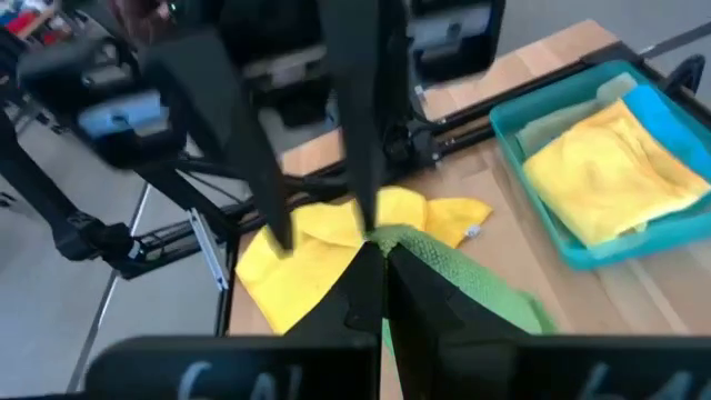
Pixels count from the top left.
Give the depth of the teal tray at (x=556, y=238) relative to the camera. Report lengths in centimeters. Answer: about 41.6 centimeters
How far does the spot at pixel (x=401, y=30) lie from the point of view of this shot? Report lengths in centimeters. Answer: about 14.8 centimeters
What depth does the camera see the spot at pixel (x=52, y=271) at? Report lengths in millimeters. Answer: about 2746 millimeters
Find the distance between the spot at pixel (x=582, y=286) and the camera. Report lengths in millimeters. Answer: about 404 millimeters
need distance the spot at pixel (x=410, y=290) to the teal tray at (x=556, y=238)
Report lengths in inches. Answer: about 16.0 inches
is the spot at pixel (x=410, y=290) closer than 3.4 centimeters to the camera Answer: no
